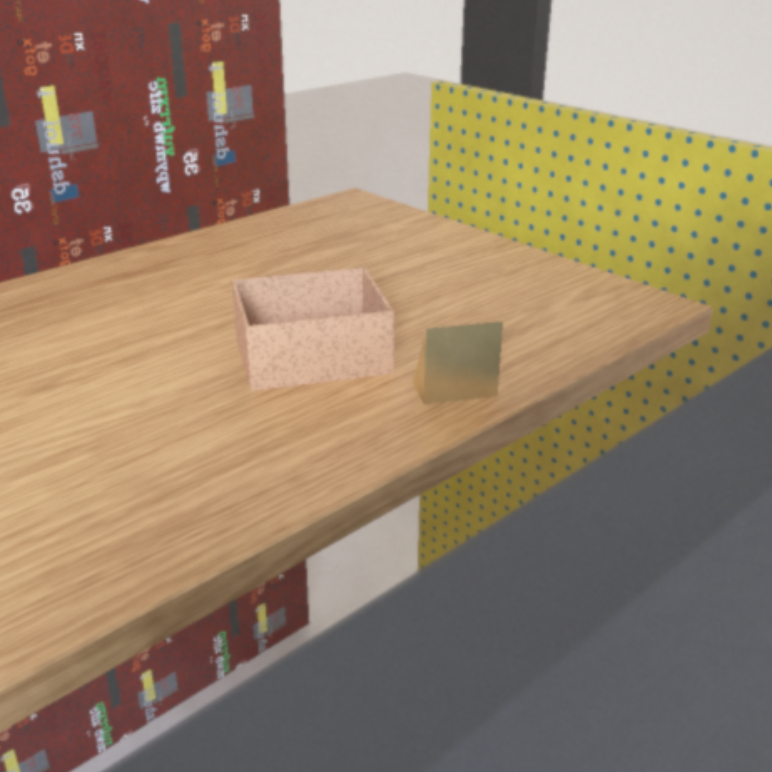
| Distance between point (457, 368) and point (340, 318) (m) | 0.10 |
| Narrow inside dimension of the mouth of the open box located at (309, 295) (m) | 0.10 |
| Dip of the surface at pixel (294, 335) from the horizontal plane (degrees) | 90 |
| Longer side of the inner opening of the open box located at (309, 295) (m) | 0.12 |
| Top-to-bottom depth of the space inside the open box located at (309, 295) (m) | 0.06 |
